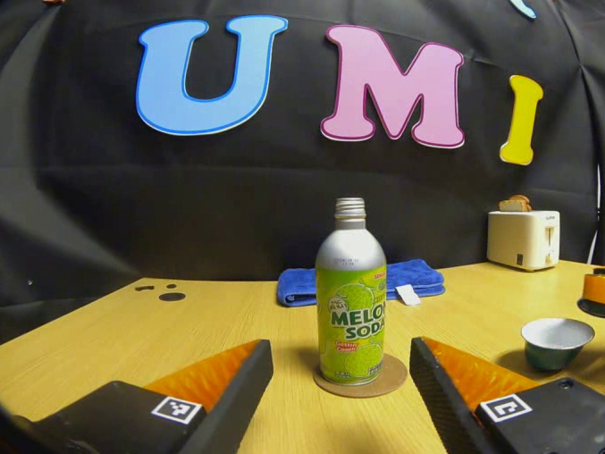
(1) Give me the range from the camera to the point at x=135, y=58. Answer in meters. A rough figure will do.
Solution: Estimated at 0.43 meters.
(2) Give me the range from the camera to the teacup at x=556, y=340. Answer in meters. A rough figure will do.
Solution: Estimated at 0.19 meters.
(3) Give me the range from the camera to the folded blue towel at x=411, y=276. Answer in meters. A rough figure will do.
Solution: Estimated at 0.53 meters.
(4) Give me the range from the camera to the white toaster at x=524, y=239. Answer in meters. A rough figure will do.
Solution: Estimated at 0.56 meters.
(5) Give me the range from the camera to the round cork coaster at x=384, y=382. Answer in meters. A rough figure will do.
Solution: Estimated at 0.23 meters.
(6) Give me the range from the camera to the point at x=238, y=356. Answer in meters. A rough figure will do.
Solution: Estimated at 0.13 meters.
